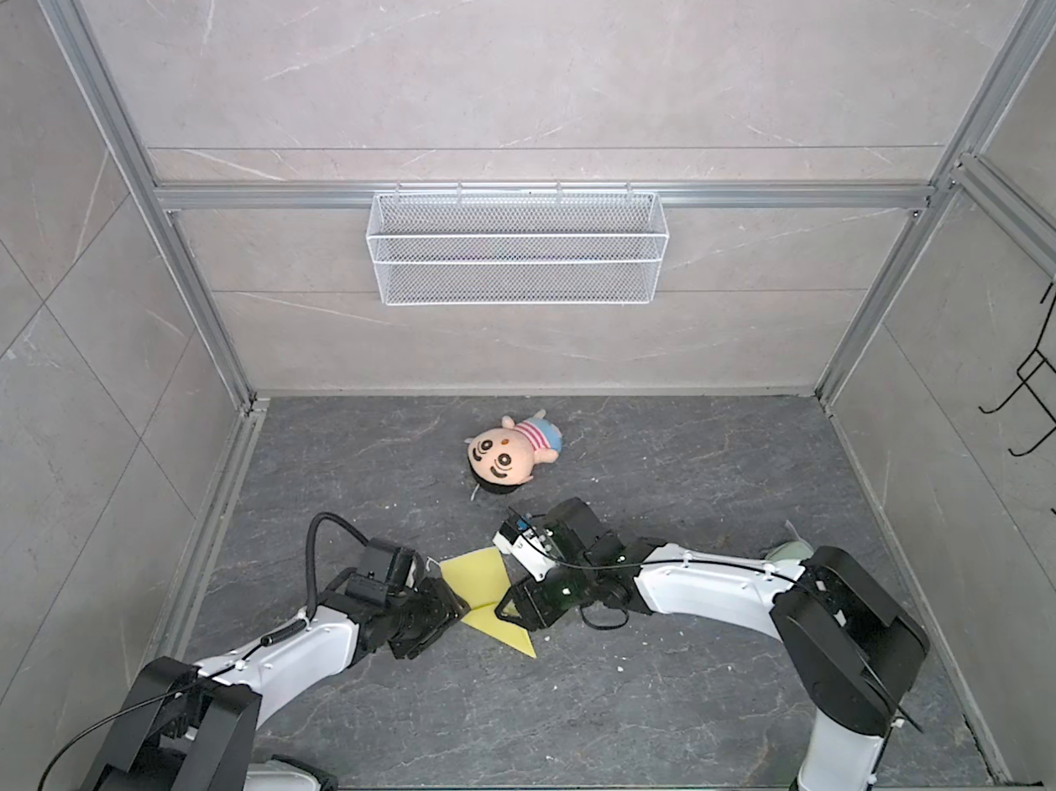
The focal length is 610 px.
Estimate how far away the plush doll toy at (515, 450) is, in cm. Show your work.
Actual size ≈ 18.3 cm
Opposite edges: (471, 474), (559, 426)
Size in the image = √((559 - 471)² + (474 - 426)²) = 100 px
Distance = focal length · actual size / size in the image = 610 · 18.3 / 100 = 111.6 cm
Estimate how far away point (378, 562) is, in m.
0.72
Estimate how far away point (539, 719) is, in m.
0.84
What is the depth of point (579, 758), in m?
0.81
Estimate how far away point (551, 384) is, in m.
1.27
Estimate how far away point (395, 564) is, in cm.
73.4
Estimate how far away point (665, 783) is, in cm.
78.7
